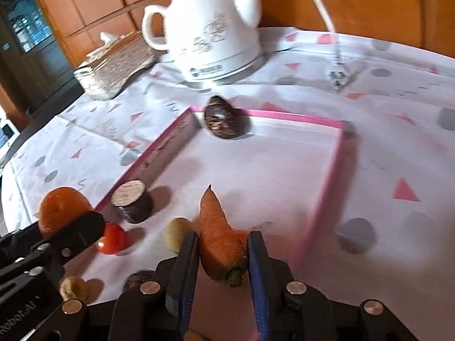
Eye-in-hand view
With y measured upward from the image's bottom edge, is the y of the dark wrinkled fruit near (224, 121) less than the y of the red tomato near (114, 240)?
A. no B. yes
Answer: A
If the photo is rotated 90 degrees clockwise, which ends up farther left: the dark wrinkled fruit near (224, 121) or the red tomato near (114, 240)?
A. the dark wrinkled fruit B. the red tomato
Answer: B
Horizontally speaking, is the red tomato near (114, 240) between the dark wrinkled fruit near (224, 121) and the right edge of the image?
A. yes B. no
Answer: B
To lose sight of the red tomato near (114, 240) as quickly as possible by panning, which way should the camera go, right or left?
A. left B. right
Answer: B
